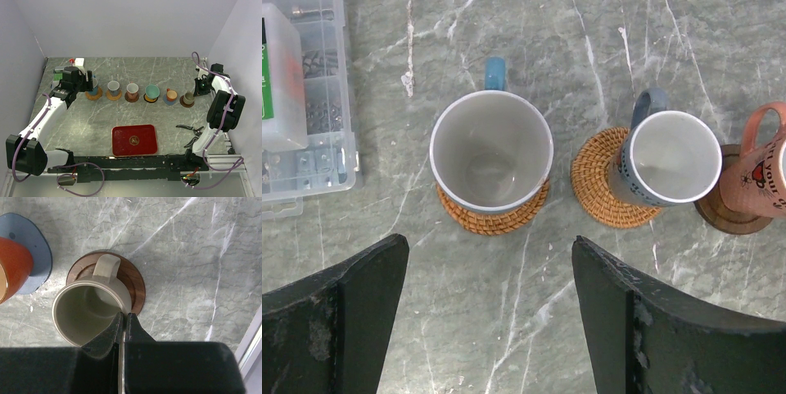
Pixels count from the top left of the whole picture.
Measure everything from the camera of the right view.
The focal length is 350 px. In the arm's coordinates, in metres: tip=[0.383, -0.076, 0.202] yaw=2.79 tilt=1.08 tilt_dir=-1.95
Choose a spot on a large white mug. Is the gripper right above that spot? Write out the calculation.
Large white mug: at (490, 151)
Going straight down, the gripper lands at: (485, 254)
Offset right in the image ~ 0.003 m
Offset up in the image ~ 0.097 m
Image right, in the arm's axes = (cos(yaw), sin(yaw)) = (cos(2.79), sin(2.79)) = (-0.939, 0.344)
Image up, in the arm's axes = (-sin(yaw), cos(yaw)) = (-0.344, -0.939)
Move = offset right * image right + offset up * image up = 0.003 * (-0.939, 0.344) + 0.097 * (-0.344, -0.939) = (-0.036, -0.090) m
New position = tip + move = (0.383, -0.076) + (-0.036, -0.090) = (0.347, -0.166) m
Length of the move = sqrt((-0.036)**2 + (-0.090)**2) = 0.097 m
Lined up (within 0.02 m)? 0.097 >= 0.02, so no
